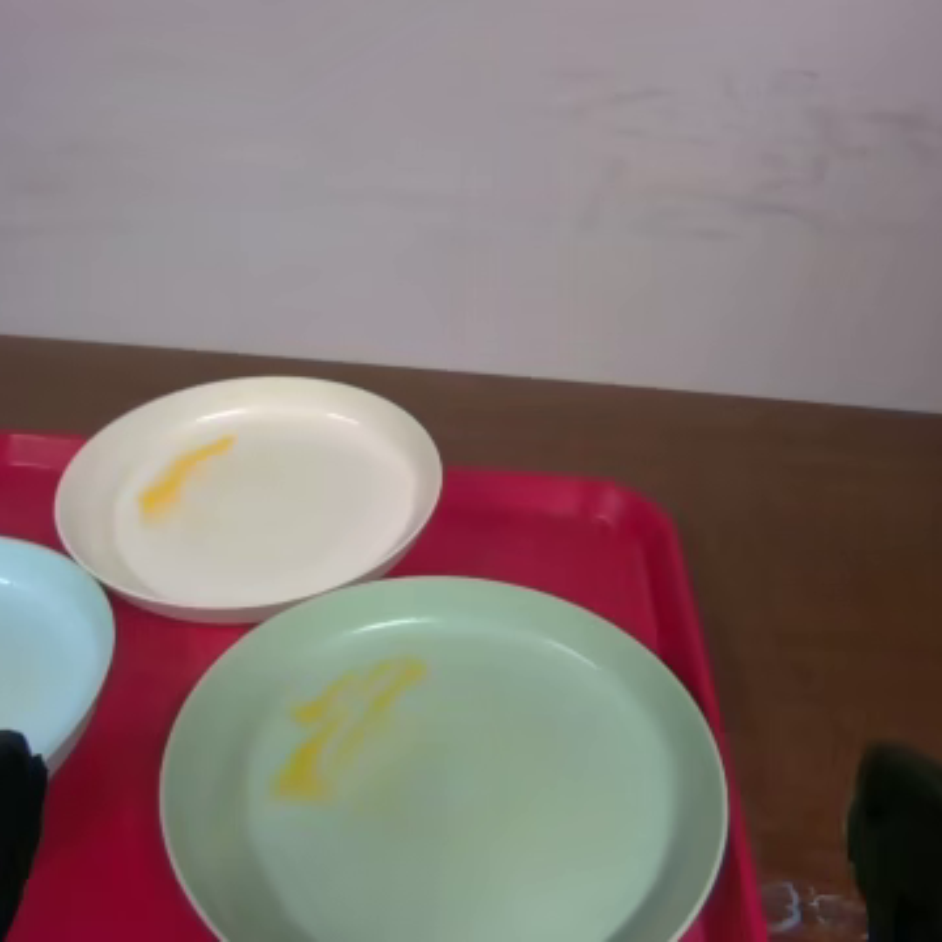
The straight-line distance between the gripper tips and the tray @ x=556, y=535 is 34.7 cm.
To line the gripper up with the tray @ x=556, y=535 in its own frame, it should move 5.7 cm to the right and 14.1 cm down.
